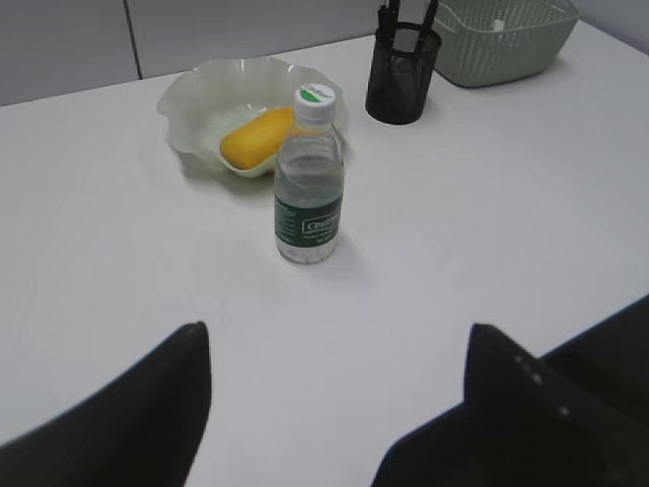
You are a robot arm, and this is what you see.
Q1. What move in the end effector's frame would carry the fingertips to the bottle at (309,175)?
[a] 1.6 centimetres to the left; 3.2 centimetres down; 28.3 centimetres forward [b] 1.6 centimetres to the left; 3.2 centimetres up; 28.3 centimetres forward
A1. a

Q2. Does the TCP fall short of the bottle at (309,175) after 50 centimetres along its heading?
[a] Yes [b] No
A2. b

